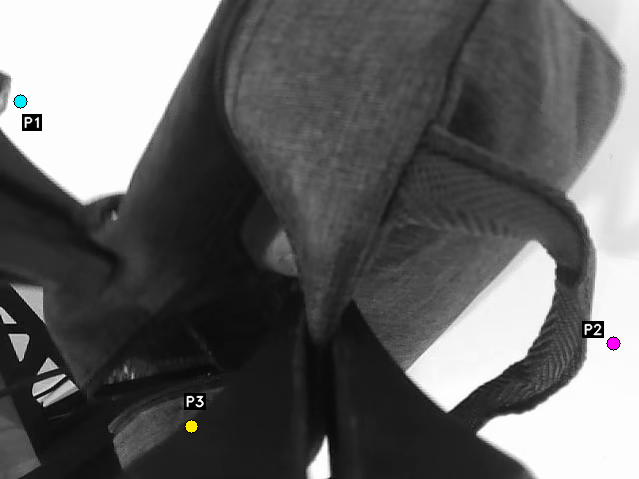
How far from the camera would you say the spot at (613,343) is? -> approximately 269 mm
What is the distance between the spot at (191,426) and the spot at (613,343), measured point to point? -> approximately 271 mm
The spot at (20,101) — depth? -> approximately 463 mm
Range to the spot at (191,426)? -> approximately 67 mm
